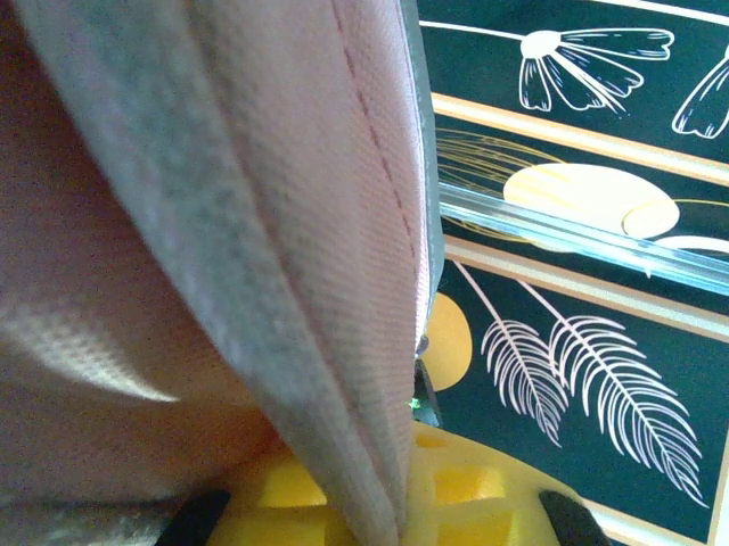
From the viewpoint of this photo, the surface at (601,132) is 520 mm away.
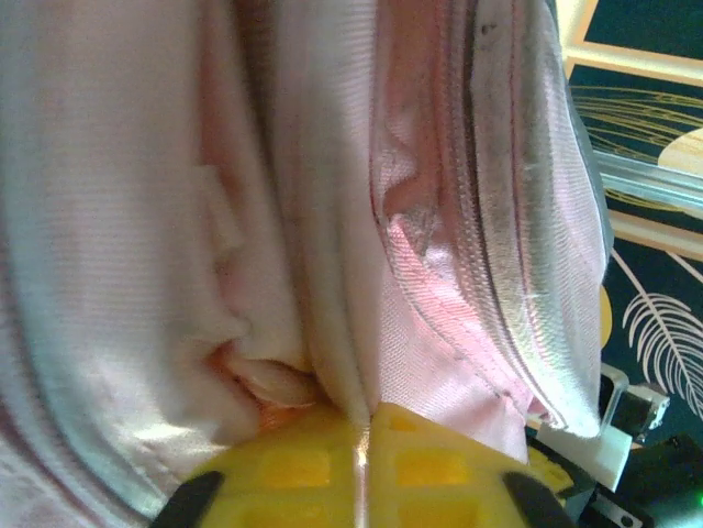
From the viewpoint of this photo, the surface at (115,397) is 75 mm away.
